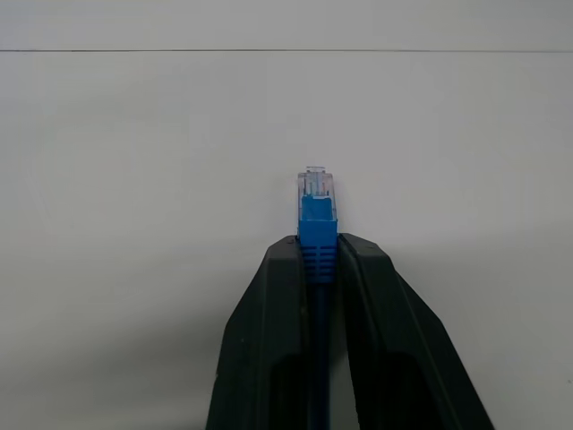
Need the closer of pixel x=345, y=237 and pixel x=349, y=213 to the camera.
pixel x=345, y=237

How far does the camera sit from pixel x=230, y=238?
104 millimetres

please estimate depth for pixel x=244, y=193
111 millimetres

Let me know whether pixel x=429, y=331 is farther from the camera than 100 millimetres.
no

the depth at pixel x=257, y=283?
73 millimetres

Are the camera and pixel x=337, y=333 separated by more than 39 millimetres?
yes

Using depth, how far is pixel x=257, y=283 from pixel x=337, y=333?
34 millimetres

